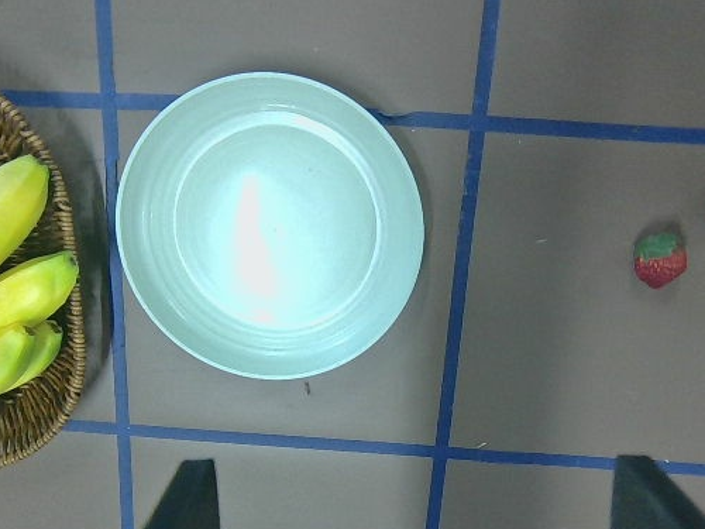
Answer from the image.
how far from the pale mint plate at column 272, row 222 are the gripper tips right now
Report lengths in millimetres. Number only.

306

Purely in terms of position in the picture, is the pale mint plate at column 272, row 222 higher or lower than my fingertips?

higher

